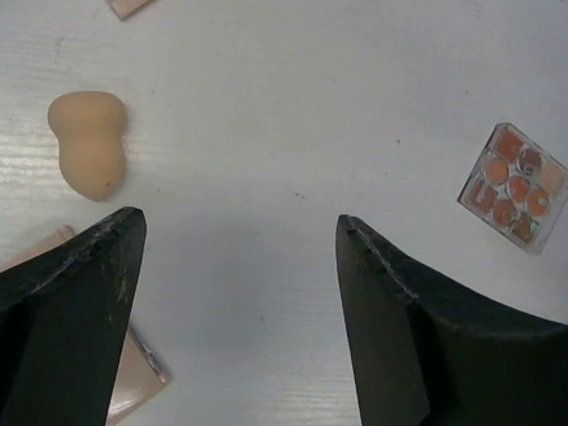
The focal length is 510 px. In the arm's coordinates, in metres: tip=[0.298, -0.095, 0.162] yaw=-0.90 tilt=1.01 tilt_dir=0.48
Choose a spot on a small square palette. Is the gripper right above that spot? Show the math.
Small square palette: at (519, 187)
Where the gripper would land: (170, 219)
Offset right in the picture ≈ 0.239 m
Offset up in the picture ≈ 0.023 m
Picture right, in the arm's axes = (cos(yaw), sin(yaw)) = (cos(-0.90), sin(-0.90)) = (0.622, -0.783)
Picture up, in the arm's axes = (-sin(yaw), cos(yaw)) = (0.783, 0.622)
Move = offset right × picture right + offset up × picture up = 0.239 × (0.622, -0.783) + 0.023 × (0.783, 0.622) = (0.167, -0.173) m
Goal = tip + move = (0.298, -0.095) + (0.167, -0.173) = (0.465, -0.268) m
Length of the move = √(0.167² + (-0.173)²) = 0.240 m
Lined up (within 0.02 m)? 0.240 ≥ 0.02, so no
